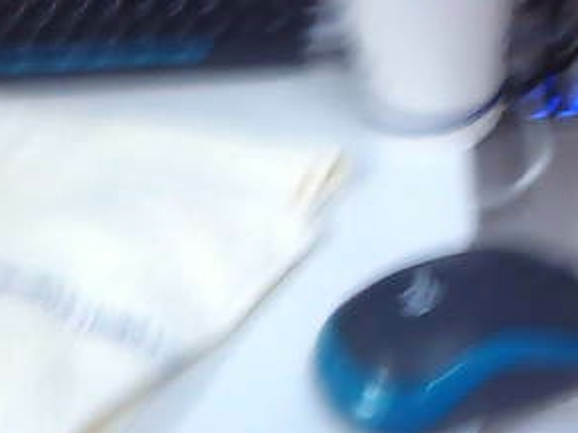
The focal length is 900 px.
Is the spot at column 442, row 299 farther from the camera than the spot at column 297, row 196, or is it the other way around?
The spot at column 297, row 196 is farther.
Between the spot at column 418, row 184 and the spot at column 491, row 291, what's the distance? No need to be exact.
About 0.12 meters, straight-line.
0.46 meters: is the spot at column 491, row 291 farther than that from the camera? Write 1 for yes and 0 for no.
0
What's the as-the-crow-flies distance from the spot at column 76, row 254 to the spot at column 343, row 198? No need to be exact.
Just about 0.11 meters.
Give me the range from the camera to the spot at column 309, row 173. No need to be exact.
I'd estimate 0.37 meters.
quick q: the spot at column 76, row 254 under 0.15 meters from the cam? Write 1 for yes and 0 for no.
0
